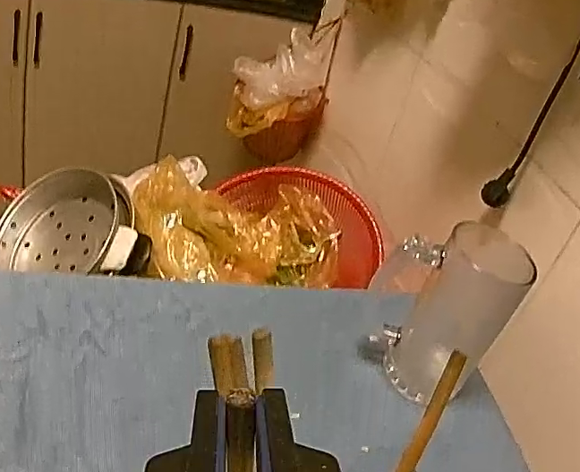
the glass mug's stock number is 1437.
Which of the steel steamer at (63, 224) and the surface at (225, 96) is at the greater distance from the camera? the surface at (225, 96)
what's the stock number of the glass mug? 1437
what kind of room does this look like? a kitchen, by the look of it
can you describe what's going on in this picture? a gripper is holding some brown sticks over a blue surface, with a clear glass mug standing off to the right. behind it there's a metal steamer with holes, some yellowish plastic bags and a red basket. pale cabinets and a tiled wall with a black plug hanging from a cord fill the background.
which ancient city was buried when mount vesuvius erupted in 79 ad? pompeii was buried by that eruption, along with nearby towns like herculaneum.
